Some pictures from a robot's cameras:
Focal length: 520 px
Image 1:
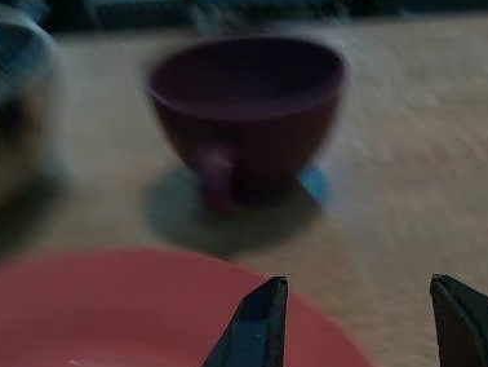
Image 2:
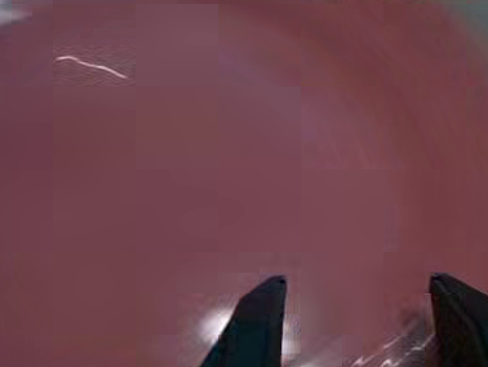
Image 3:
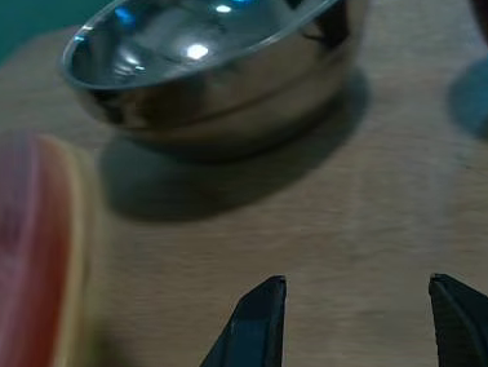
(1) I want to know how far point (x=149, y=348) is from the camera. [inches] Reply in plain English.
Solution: Along the camera's viewing axis, point (x=149, y=348) is 8.8 inches out.
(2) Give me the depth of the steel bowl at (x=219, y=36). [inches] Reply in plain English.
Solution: The steel bowl at (x=219, y=36) appears at a camera distance of 13.8 inches.
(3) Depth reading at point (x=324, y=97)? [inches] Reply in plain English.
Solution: From where the picture was taken, point (x=324, y=97) is about 10.9 inches away.
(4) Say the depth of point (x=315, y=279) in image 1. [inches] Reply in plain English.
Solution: The scene depth at point (x=315, y=279) in image 1 is 8.4 inches.
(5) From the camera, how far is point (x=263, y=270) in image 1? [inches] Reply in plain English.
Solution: Point (x=263, y=270) in image 1 lies at roughly 8.7 inches from the camera.
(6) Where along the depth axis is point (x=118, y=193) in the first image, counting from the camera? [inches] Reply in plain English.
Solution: The camera sees point (x=118, y=193) in the first image at a depth of 11.0 inches.
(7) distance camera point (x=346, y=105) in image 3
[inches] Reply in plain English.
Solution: Point (x=346, y=105) in image 3 lies at roughly 11.9 inches from the camera.
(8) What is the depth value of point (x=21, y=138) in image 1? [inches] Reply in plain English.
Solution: Point (x=21, y=138) in image 1 is at a depth of 10.1 inches.
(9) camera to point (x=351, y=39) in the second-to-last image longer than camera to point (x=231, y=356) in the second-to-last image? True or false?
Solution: true
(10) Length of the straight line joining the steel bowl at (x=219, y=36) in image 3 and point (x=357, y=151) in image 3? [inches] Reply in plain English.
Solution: A straight line from the steel bowl at (x=219, y=36) in image 3 to point (x=357, y=151) in image 3 would be 5.3 inches long.
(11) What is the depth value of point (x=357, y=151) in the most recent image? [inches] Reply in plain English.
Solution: The camera sees point (x=357, y=151) in the most recent image at a depth of 10.6 inches.
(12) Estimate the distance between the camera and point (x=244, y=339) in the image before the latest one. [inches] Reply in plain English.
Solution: Point (x=244, y=339) in the image before the latest one has a depth from the camera of 3.1 inches.
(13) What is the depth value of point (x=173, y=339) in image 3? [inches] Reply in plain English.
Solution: From the lens, point (x=173, y=339) in image 3 is about 8.8 inches away.
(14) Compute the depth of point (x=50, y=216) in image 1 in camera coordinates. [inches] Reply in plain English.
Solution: The distance between the camera and point (x=50, y=216) in image 1 comes out to 10.3 inches.
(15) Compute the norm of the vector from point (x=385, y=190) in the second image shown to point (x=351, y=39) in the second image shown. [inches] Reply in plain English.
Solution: The Euclidean distance from point (x=385, y=190) in the second image shown to point (x=351, y=39) in the second image shown measures 2.1 inches.
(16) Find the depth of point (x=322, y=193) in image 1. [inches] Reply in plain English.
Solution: The depth of point (x=322, y=193) in image 1 is 10.6 inches.
